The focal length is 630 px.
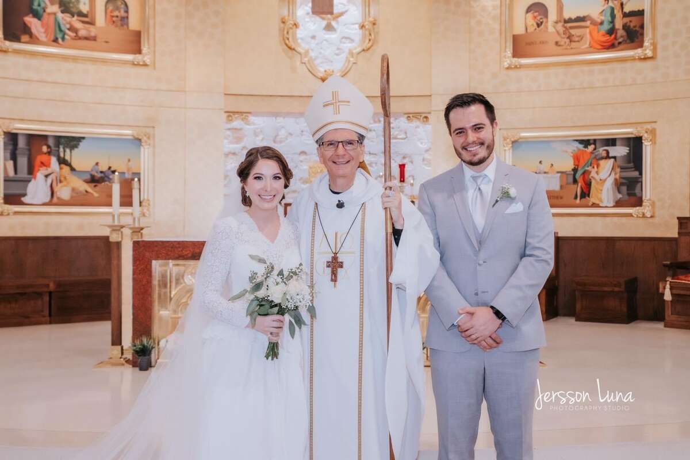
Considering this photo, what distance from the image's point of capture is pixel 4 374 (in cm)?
625

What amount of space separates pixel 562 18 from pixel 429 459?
916cm

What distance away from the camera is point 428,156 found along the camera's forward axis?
37.0 ft

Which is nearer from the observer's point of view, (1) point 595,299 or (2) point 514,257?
(2) point 514,257

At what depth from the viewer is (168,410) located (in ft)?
11.0

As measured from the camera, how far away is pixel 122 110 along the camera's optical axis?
34.7ft

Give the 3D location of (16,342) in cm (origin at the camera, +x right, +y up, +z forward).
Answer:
(-411, -141, 792)

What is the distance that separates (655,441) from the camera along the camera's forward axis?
421cm

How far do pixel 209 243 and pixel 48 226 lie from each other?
321 inches

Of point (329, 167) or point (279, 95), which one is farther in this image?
point (279, 95)

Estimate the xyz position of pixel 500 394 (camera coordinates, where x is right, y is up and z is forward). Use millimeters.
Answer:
(705, -744, 2867)

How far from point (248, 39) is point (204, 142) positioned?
1995 mm

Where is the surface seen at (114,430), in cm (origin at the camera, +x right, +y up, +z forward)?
(-140, -122, 384)

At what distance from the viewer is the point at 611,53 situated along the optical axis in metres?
10.6

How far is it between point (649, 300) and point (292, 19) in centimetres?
770

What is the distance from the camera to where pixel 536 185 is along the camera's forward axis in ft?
9.86

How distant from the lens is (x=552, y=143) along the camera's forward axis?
1095 centimetres

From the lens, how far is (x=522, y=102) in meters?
11.1

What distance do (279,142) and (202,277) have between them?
8453mm

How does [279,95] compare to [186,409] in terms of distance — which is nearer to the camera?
[186,409]

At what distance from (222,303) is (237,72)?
348 inches
